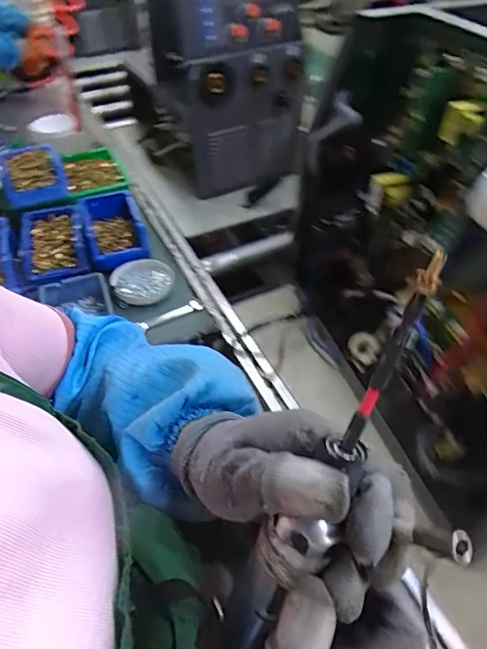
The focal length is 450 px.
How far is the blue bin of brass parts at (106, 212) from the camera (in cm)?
84.5
